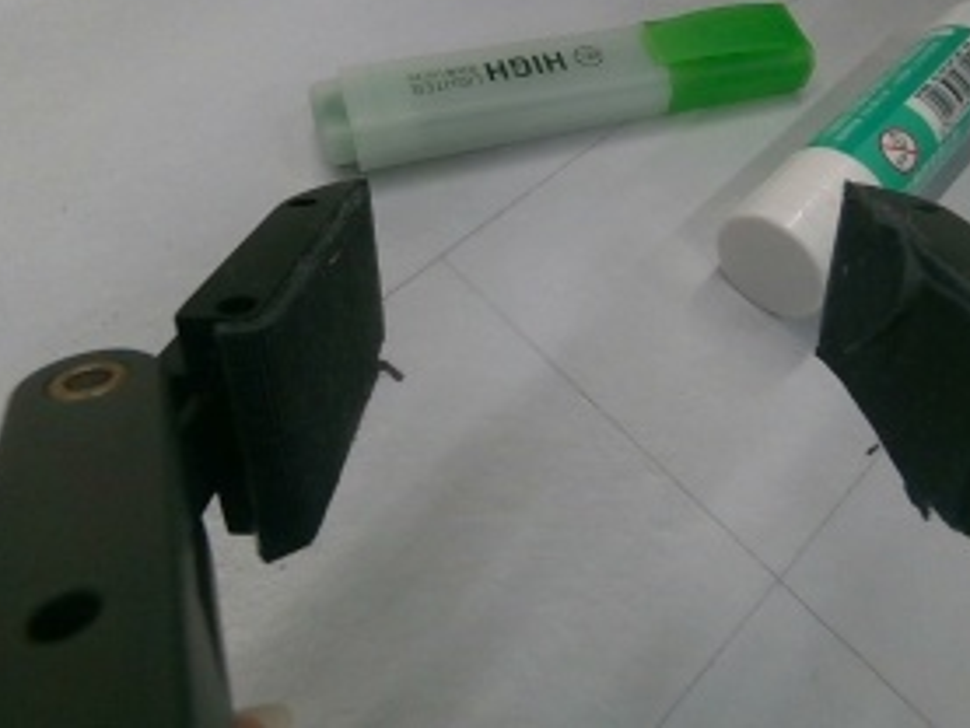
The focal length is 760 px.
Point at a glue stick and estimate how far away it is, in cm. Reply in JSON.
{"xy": [877, 145], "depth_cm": 15.5}
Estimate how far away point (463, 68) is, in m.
0.17
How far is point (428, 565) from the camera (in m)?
0.13
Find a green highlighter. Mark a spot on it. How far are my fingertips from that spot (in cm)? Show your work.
Where the fingertips would meet: at (586, 275), depth: about 10.8 cm
Green highlighter: at (565, 82), depth: about 17.4 cm
Forward = object depth - fingertip depth = 17.4 - 10.8 = 6.6 cm
Right of the fingertips: about -0.2 cm
Down from the fingertips: about -4.7 cm
Straight-line distance = sqrt(forward^2 + right^2 + down^2) = sqrt(6.6^2 + (-0.2)^2 + (-4.7)^2) = 8.1 cm
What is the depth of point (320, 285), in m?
0.09
